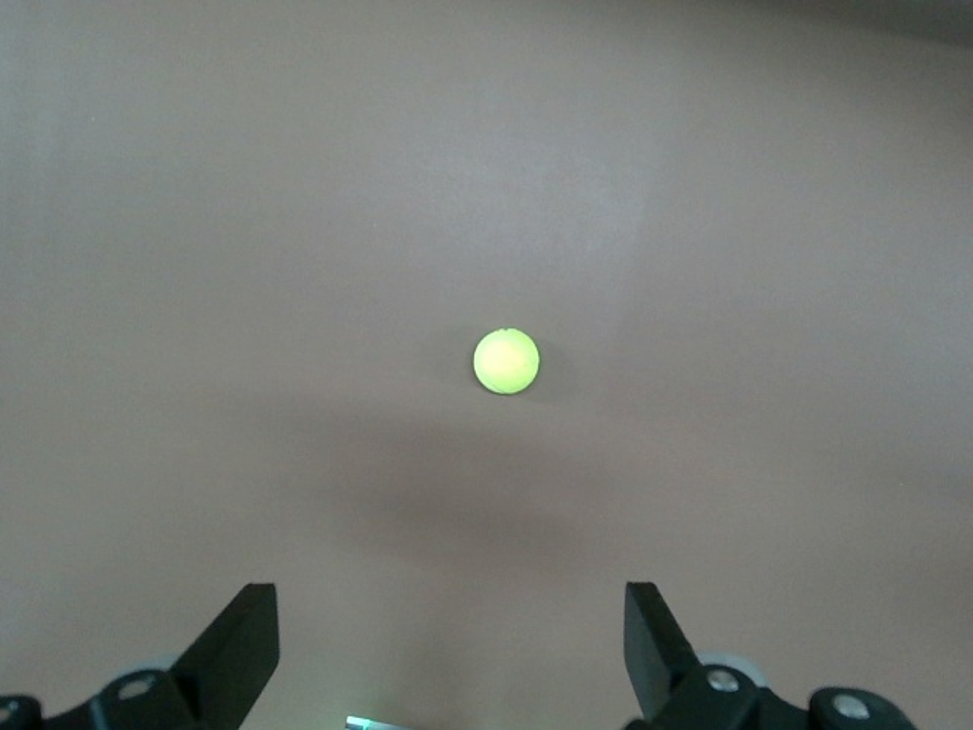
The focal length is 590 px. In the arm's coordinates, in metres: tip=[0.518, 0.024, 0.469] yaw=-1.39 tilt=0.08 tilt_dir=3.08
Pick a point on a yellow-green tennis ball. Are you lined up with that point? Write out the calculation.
Yellow-green tennis ball: pixel (505, 358)
Going straight down, the gripper lands at: (489, 364)
Offset right in the image: about 0.016 m
Offset up in the image: about 0.006 m
Image right, in the arm's axes = (cos(yaw), sin(yaw)) = (cos(-1.39), sin(-1.39)) = (0.180, -0.984)
Image up, in the arm's axes = (-sin(yaw), cos(yaw)) = (0.984, 0.180)
Move = offset right * image right + offset up * image up = 0.016 * (0.180, -0.984) + 0.006 * (0.984, 0.180) = (0.009, -0.015) m
Goal = tip + move = (0.518, 0.024) + (0.009, -0.015) = (0.527, 0.009) m
Length of the move = sqrt(0.009^2 + (-0.015)^2) = 0.017 m
Lined up (within 0.02 m)? 0.017 < 0.02, so yes
